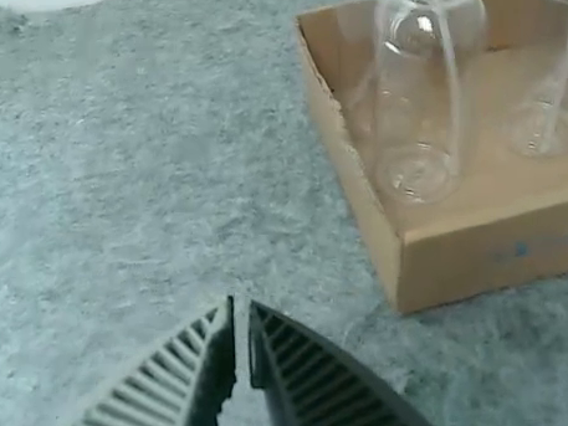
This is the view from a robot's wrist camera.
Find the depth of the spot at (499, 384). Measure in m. The depth is 0.230 meters.
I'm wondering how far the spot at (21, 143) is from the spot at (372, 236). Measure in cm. Around 24.3 centimeters, point to point.
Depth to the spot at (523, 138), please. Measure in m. It's about 0.325 meters away.
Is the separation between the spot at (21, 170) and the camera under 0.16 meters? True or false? False.
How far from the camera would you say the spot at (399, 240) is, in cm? Somewhere near 21.7 centimeters.
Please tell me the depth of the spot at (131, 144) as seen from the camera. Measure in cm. 35.2 centimeters.
